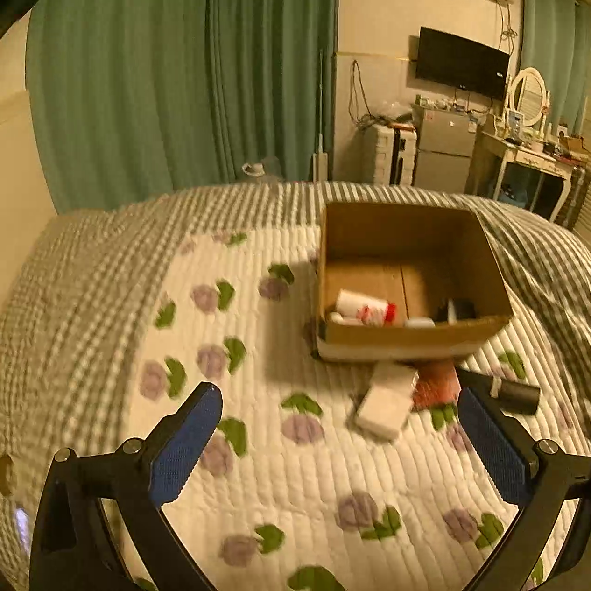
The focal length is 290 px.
Q1. To centre the reddish packet at <439, 383>, which direction would be productive to pan, left or right?
A1. right

Q2. Would the reddish packet at <439, 383> be in the half of this photo touching the neighbouring image if the neighbour went on the right?
A2. yes

Q3. Is the white rectangular box at <388, 400> closest to the left or right edge of the photo?
A3. right

